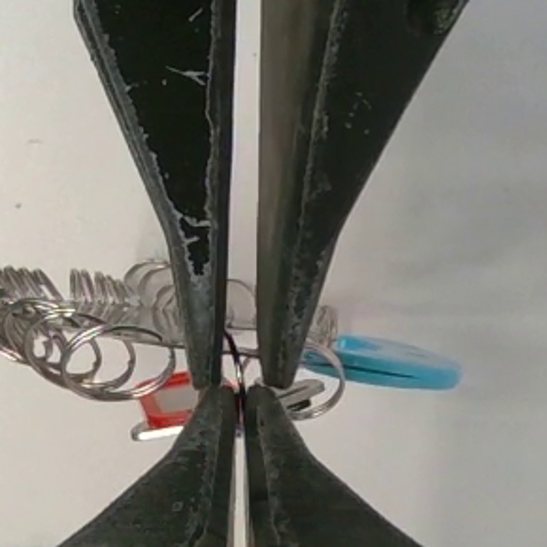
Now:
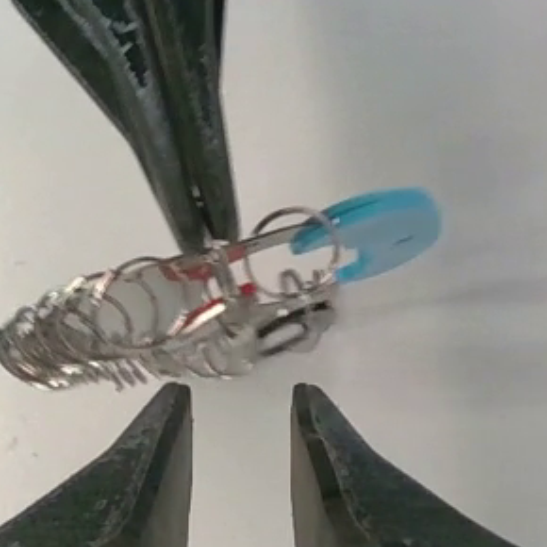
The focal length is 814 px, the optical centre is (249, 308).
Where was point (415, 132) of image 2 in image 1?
[492, 71]
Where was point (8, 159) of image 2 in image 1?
[34, 13]
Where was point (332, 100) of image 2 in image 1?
hidden
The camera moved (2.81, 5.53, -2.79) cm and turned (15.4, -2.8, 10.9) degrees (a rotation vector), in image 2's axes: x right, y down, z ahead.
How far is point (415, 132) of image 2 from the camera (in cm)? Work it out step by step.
Same point in image 1: (492, 71)
Lens distortion: small
With the camera's turn undone = (492, 71) rotated by (-15.4, 2.8, -10.9) degrees = (496, 250)
Shift in y = 250 - 132 = 118 px
Pixels from centre = 250 - 308 = -58 px
Depth = (focal length * move down - pixels from centre * move ahead) / shift = (814 * 5.53 - (-58) * (-2.79)) / 118 = (4501.42 - 161.82) / 118 = 4339.6 / 118 = 36.8 cm
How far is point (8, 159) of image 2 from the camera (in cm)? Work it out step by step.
Same point in image 1: (34, 13)
Lens distortion: small
With the camera's turn undone = (34, 13) rotated by (-15.4, 2.8, -10.9) degrees = (57, 283)
Shift in y = 283 - 159 = 124 px
Pixels from centre = 283 - 308 = -25 px
Depth = (focal length * move down - pixels from centre * move ahead) / shift = (814 * 5.53 - (-25) * (-2.79)) / 124 = (4501.42 - 69.75) / 124 = 4431.67 / 124 = 35.7 cm
